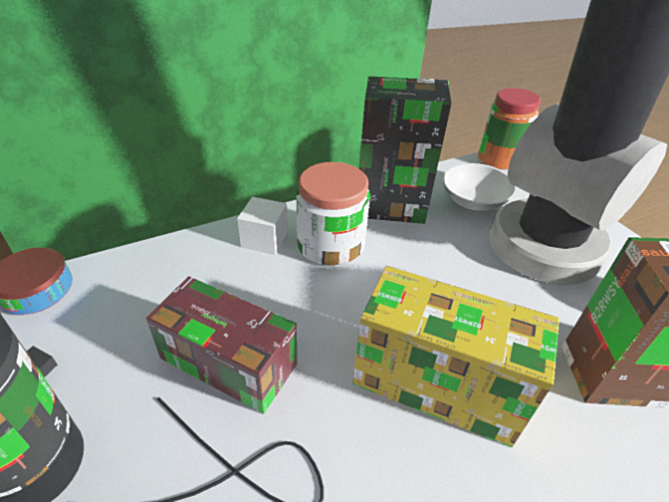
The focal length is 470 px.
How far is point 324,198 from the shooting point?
52.3 centimetres

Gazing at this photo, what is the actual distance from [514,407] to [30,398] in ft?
1.217

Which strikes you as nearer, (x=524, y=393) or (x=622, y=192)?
(x=524, y=393)

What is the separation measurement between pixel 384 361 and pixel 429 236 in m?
0.260

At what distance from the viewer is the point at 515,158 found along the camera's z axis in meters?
0.548

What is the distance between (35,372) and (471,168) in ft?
2.020

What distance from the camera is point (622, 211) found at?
0.548 metres

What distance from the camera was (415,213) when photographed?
649 millimetres

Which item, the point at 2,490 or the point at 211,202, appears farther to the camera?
the point at 211,202

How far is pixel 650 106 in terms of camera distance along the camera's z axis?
45.9cm

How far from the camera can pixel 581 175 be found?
1.646 feet

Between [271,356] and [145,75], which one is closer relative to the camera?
[271,356]

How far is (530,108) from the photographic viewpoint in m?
0.697

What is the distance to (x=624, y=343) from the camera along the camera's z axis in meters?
0.413

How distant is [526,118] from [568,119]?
23.1 centimetres

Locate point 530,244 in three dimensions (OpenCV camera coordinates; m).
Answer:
(0.231, -0.008, 0.583)

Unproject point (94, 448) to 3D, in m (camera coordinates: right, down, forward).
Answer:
(-0.216, 0.178, 0.404)
